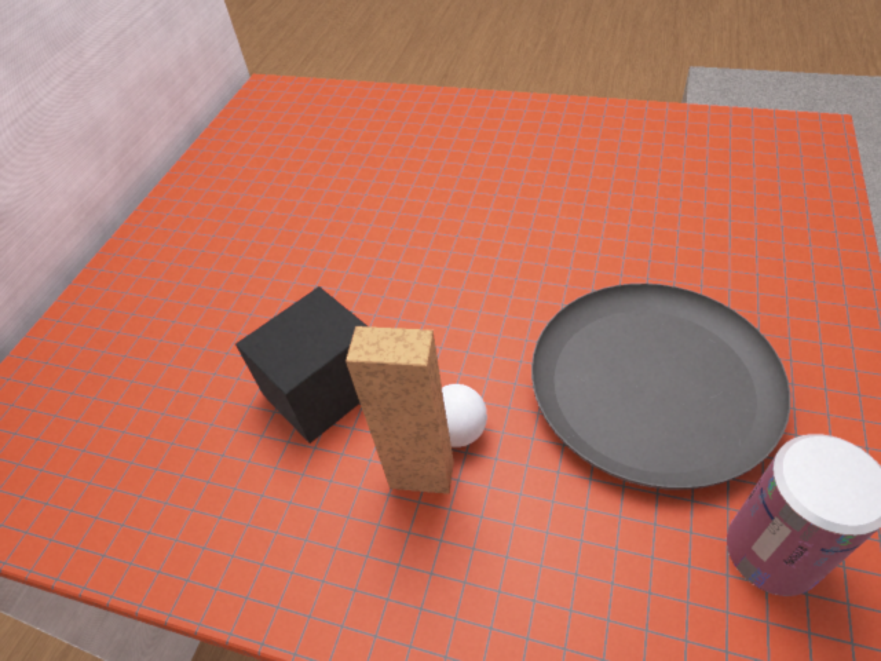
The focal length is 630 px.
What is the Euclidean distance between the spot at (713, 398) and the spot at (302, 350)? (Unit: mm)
362 millimeters
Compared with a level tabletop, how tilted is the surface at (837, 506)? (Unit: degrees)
0 deg
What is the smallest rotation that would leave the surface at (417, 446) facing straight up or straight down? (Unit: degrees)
90 deg
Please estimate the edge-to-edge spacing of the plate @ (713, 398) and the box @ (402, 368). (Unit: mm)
85 millimeters
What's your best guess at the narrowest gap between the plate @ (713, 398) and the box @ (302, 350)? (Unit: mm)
137 millimeters
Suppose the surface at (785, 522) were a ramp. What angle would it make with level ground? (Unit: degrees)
90 deg
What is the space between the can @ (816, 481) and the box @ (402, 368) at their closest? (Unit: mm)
216 millimeters
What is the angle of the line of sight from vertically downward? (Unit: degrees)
40 deg
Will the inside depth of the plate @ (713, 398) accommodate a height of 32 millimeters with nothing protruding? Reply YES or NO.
NO
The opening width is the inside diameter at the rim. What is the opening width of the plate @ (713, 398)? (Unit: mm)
216 millimeters
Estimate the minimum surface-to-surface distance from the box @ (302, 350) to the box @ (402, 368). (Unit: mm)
68 millimeters
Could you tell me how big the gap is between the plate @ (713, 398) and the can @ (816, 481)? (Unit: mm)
21 millimeters
